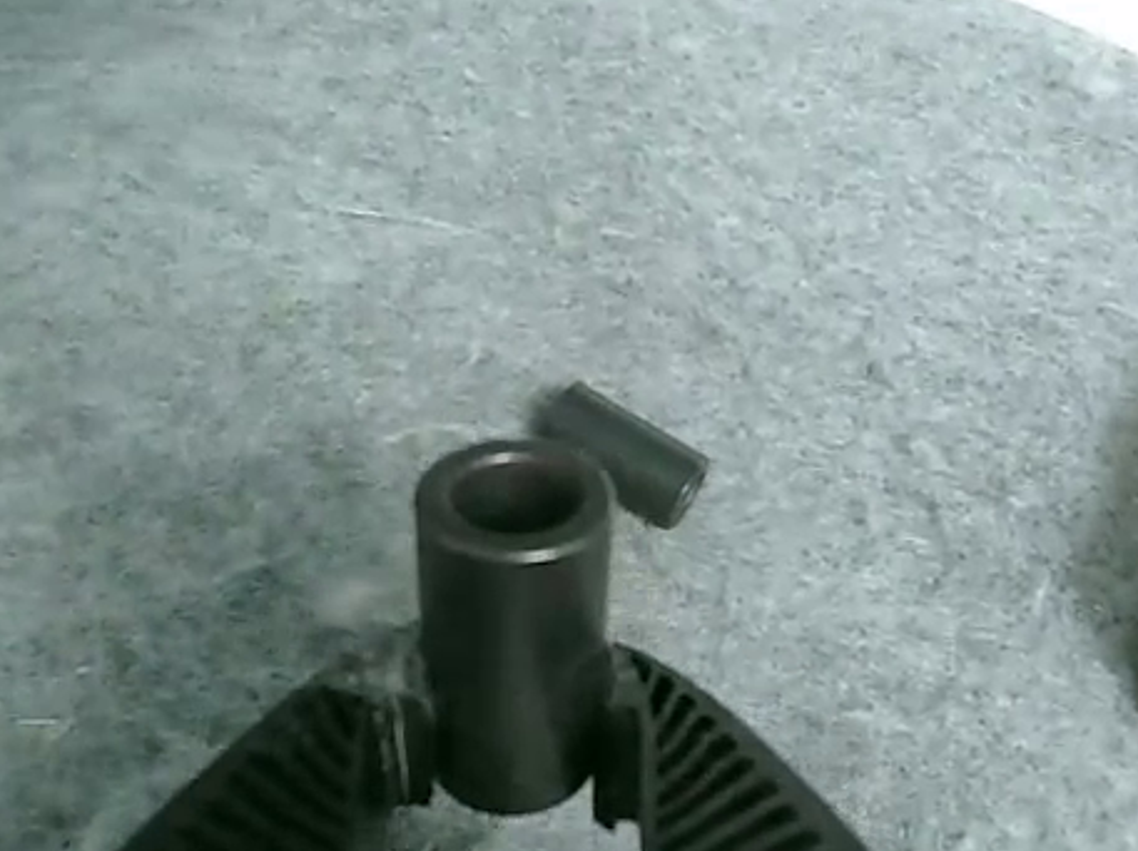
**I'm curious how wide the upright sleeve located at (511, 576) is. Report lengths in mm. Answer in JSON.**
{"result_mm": 17}

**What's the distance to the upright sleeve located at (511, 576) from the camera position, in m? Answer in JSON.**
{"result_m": 0.094}

